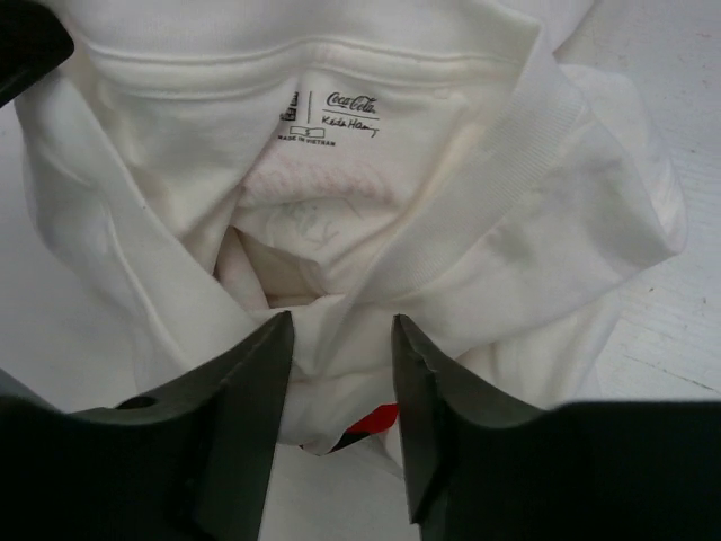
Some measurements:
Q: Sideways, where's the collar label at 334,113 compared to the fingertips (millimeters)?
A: 3 millimetres to the left
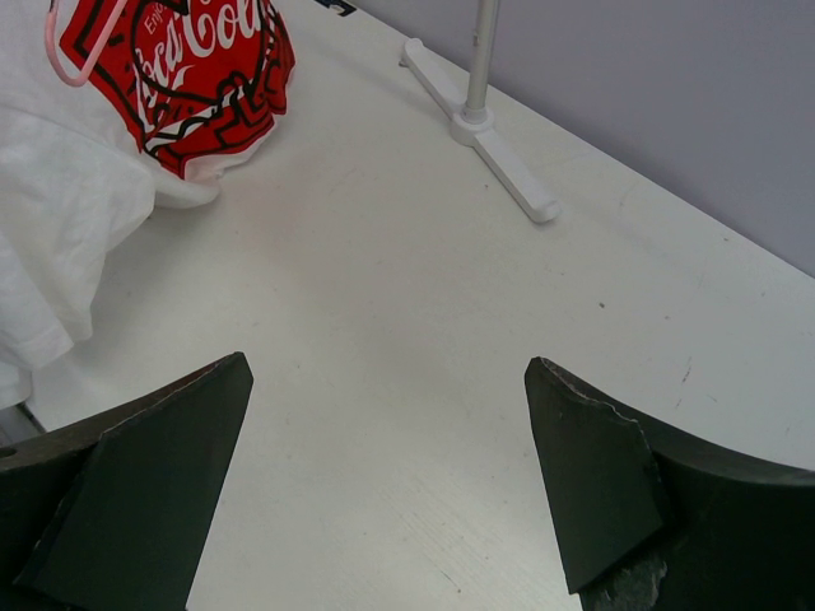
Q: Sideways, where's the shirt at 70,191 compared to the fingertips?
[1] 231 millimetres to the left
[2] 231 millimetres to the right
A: 1
